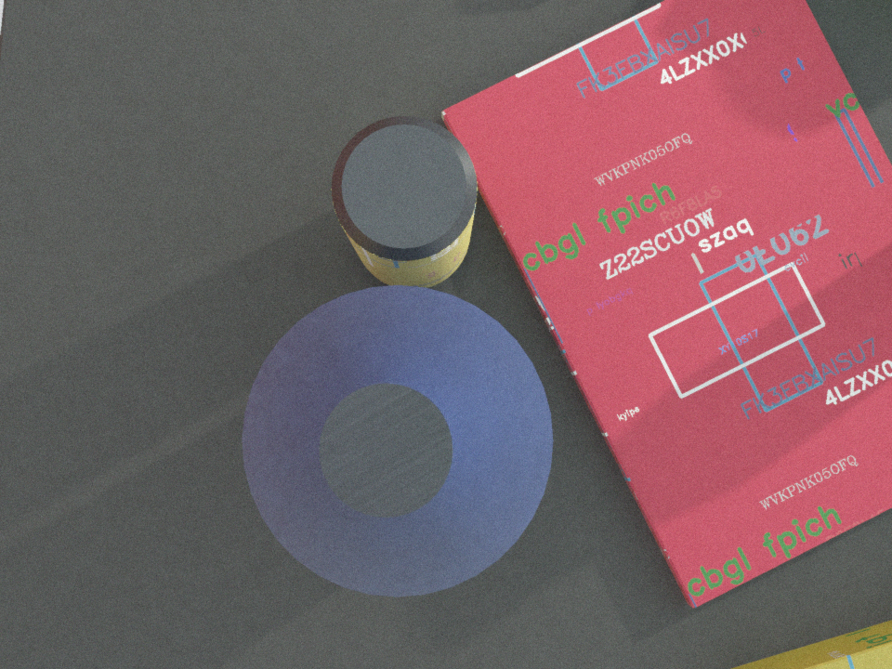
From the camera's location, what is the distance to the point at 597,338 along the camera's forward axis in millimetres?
597

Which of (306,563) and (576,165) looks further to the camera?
(576,165)

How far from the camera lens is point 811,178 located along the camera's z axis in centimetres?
60.1

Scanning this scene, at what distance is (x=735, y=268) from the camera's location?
0.60m

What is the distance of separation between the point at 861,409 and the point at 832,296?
0.05 meters

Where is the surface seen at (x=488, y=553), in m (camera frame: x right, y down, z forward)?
(0.012, 0.060, 0.367)

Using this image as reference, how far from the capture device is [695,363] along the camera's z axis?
59.7cm

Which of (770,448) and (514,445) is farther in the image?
(770,448)

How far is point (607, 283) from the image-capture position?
0.60 m

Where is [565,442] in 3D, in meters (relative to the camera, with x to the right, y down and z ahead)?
(0.055, 0.050, 0.608)

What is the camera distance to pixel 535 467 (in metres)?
0.37

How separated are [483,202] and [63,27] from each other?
211 mm

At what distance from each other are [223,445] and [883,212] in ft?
1.04

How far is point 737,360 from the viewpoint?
1.959 feet

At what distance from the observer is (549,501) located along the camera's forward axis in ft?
1.99

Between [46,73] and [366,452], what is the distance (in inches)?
15.29

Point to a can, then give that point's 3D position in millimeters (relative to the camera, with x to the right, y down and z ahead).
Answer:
[406,200], at (-14, -48, 479)
